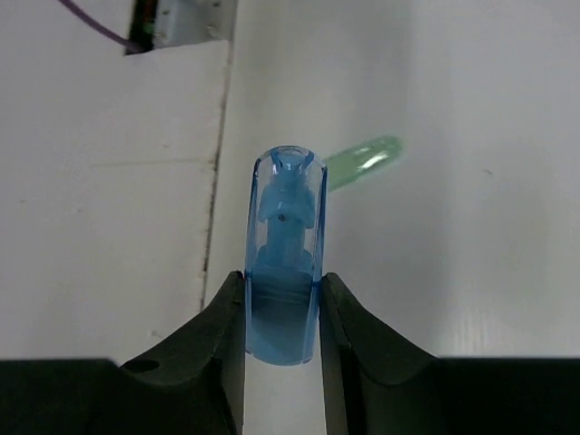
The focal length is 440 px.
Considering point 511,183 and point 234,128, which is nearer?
point 511,183

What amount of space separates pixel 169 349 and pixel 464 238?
0.289 meters

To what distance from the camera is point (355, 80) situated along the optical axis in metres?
0.386

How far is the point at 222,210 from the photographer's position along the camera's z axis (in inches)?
15.74

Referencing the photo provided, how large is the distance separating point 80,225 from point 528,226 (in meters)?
0.407

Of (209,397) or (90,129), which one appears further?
(90,129)

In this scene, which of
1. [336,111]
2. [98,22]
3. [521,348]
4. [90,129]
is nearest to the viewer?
[521,348]

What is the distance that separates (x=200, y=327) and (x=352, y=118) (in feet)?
1.019

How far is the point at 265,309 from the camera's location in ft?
0.468

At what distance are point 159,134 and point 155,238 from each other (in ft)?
0.348

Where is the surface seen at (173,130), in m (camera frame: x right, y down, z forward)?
(-0.115, -0.085, 0.433)

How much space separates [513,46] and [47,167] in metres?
0.470

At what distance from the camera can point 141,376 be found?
0.070 m

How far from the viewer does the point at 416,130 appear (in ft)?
1.177

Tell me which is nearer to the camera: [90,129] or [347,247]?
[347,247]

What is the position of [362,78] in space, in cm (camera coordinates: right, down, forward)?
(6.3, -12.2, 38.5)

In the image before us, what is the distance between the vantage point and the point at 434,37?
0.371m

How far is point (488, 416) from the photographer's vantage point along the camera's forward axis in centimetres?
3.2

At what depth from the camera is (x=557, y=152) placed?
32.1 cm

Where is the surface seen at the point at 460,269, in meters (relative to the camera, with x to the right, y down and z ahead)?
(0.127, 0.039, 0.325)

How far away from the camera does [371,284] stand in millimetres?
343

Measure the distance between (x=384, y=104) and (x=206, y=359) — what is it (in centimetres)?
33.2

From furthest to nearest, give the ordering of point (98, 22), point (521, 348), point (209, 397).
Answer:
point (98, 22)
point (521, 348)
point (209, 397)
